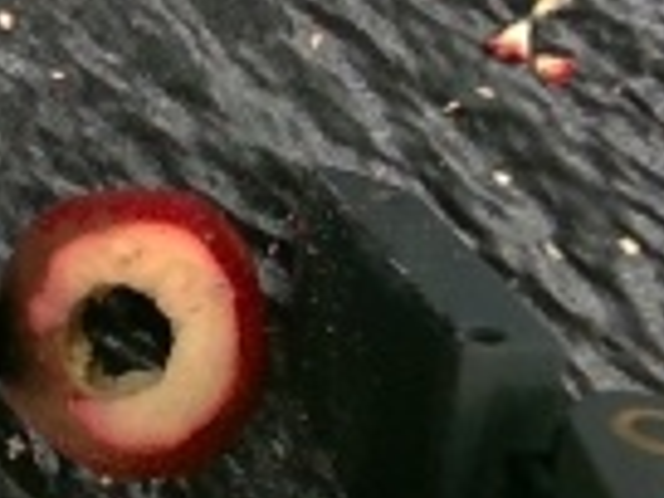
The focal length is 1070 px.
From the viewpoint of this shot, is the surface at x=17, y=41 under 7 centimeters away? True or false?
False
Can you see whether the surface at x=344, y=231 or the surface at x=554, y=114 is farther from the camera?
surface at x=554, y=114
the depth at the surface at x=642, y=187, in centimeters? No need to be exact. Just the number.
12
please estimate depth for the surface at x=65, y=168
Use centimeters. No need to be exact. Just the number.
12
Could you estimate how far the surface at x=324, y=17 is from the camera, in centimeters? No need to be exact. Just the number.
12
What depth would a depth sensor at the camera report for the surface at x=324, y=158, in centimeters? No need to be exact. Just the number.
12
